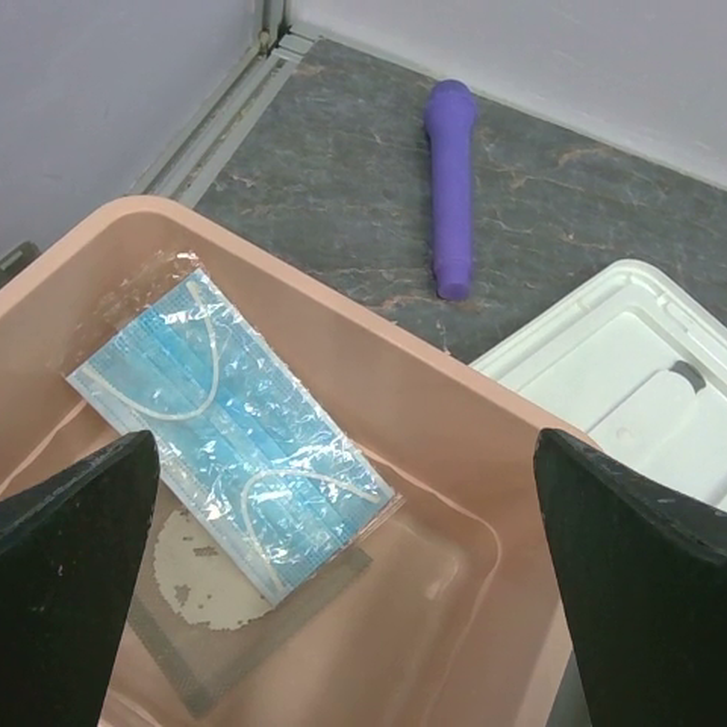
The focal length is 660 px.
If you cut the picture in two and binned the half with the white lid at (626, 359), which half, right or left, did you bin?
right
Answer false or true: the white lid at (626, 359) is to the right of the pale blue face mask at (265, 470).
true
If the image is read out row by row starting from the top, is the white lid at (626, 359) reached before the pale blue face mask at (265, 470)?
yes
